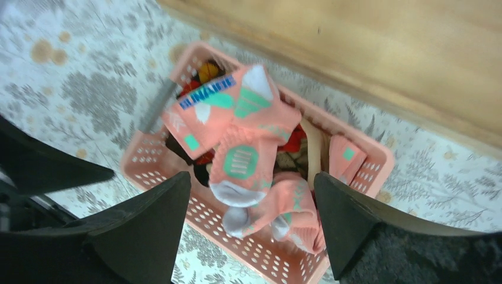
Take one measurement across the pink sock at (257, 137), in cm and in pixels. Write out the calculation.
Real size: about 15.2 cm
Endpoints: (235, 206), (274, 85)
Size in pixels = sqrt((274 - 235)^2 + (206 - 85)^2) = 127 px
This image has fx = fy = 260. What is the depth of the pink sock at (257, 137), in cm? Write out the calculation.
Depth = focal length * real size / size in pixels = 260 * 15.2 / 127 = 31.1 cm
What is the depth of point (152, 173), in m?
0.390
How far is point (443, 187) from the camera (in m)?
0.355
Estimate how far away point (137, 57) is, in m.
0.443
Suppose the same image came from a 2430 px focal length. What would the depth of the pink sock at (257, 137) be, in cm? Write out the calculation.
Depth = focal length * real size / size in pixels = 2430 * 15.2 / 127 = 290.8 cm
